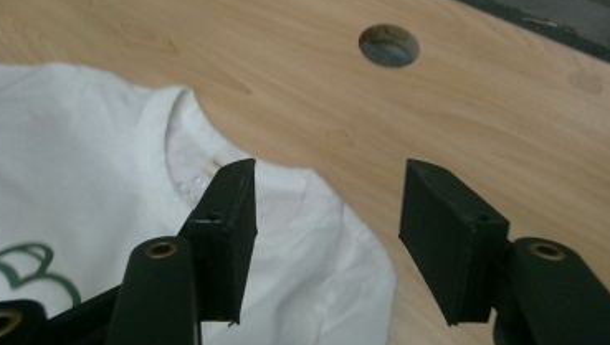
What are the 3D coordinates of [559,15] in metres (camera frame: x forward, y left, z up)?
(1.187, -0.847, 0.523)

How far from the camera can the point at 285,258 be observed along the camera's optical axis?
8.26 inches

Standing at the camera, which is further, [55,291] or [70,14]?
[70,14]

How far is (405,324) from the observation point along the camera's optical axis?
0.197m

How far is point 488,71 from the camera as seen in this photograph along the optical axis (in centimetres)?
28.1

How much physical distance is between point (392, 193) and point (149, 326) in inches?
7.75

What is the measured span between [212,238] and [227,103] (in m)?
0.201

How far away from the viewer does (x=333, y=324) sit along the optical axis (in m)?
0.195

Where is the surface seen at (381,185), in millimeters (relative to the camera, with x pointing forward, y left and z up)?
(233, -49, -8)

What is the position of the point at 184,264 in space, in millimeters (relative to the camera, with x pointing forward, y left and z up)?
(62, 21, -16)

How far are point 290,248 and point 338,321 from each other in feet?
0.155

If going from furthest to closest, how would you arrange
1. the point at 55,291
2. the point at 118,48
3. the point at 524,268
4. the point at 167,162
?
the point at 118,48, the point at 167,162, the point at 55,291, the point at 524,268

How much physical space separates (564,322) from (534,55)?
307 mm

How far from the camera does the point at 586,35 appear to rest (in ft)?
3.772

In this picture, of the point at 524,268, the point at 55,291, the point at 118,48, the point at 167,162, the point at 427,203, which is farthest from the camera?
the point at 118,48

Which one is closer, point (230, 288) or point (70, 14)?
point (230, 288)

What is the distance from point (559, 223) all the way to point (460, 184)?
0.186 metres

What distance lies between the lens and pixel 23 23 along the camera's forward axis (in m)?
0.285

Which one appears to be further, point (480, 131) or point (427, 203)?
point (480, 131)

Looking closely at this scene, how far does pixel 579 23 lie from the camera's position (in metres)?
1.171

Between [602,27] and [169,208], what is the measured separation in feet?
4.914

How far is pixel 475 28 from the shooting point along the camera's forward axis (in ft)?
0.992

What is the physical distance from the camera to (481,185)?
236 millimetres
